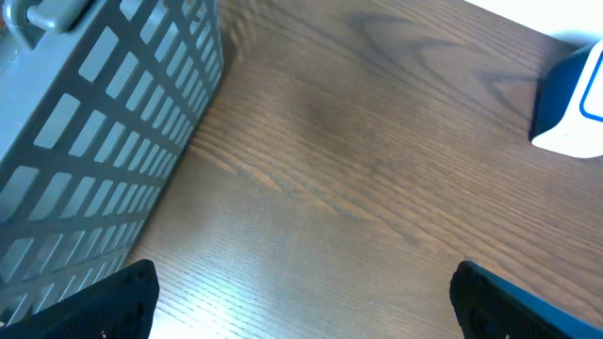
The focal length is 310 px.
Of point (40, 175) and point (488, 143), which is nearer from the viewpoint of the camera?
point (40, 175)

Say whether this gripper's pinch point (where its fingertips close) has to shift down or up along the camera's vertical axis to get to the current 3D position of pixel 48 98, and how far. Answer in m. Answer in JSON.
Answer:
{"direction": "up", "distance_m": 0.064}

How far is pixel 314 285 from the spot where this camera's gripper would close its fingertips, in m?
0.288

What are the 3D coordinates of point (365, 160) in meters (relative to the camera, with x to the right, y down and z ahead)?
(0.078, -0.012, 0.391)

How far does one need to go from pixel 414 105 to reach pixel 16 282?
41.4 centimetres

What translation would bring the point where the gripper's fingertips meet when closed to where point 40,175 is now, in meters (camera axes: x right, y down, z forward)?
(-0.122, -0.031, 0.047)

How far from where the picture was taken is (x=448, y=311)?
369mm

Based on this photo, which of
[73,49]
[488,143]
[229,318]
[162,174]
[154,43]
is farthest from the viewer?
[488,143]

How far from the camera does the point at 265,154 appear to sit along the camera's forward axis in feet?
1.258

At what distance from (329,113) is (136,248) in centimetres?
28.6

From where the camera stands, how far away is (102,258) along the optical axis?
0.824 ft

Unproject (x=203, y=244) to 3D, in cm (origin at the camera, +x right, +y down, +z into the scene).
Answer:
(-11.9, 8.8, 36.2)

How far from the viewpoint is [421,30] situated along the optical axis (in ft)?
1.396

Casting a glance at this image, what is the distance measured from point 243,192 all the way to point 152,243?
0.121 metres

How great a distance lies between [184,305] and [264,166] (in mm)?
186

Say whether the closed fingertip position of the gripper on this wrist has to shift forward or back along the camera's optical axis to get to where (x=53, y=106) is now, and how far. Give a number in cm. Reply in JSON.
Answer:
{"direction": "forward", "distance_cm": 3.6}

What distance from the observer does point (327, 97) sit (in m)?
0.401

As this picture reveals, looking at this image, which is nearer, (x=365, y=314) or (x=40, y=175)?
(x=40, y=175)

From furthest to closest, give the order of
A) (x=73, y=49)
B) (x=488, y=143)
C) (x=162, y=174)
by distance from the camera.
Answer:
(x=488, y=143) > (x=162, y=174) > (x=73, y=49)

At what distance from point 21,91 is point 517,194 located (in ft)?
1.594

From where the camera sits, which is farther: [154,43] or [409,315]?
[409,315]

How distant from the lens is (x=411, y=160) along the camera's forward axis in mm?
395

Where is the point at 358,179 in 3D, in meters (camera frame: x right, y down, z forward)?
(0.069, 0.011, 0.387)

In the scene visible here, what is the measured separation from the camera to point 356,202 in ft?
1.253

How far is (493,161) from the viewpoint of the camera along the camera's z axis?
15.86 inches

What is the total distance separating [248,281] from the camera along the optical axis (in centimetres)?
35.9

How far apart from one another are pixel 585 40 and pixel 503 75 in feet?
0.416
